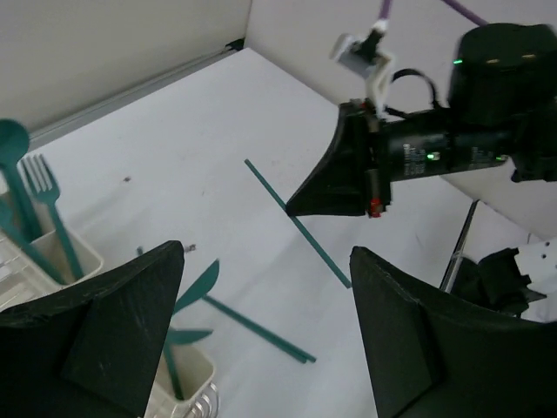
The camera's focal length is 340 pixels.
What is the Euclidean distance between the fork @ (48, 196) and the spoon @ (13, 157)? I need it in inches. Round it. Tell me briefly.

roughly 2 in

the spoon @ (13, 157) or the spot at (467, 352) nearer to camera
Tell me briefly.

Looks like the spot at (467, 352).

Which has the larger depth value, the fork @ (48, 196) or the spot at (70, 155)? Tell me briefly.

The spot at (70, 155), by depth.

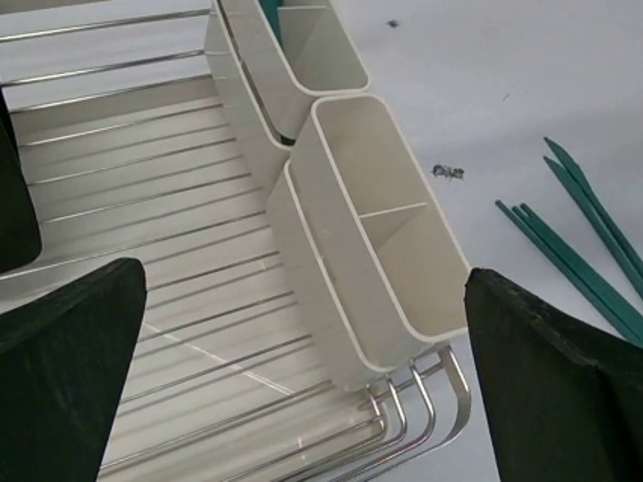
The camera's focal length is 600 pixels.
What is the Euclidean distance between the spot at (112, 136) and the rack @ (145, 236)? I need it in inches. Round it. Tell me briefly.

roughly 3 in

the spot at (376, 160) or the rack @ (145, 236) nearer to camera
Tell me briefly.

Looks like the spot at (376, 160).

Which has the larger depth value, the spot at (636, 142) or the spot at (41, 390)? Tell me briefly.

The spot at (636, 142), by depth.

